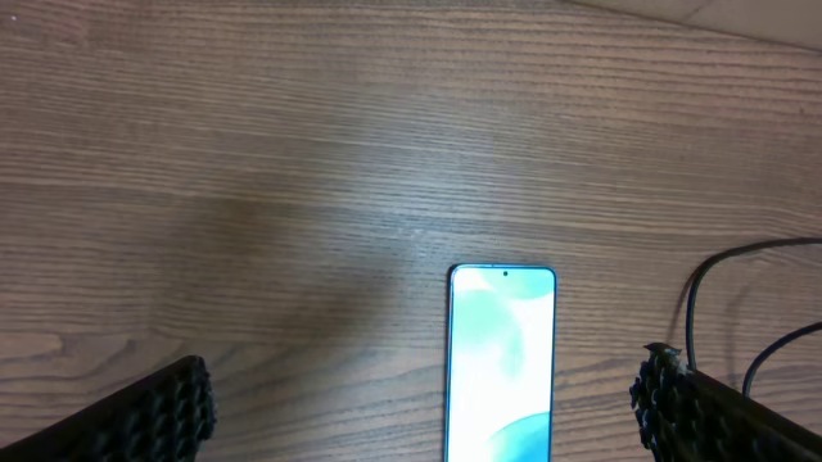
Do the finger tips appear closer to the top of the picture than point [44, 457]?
yes

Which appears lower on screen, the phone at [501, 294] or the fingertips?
the fingertips

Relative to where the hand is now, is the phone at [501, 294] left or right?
right

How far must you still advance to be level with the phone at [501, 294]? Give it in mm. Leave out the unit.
162

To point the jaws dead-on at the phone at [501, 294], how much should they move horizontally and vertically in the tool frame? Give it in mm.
60 to the right / 89 down

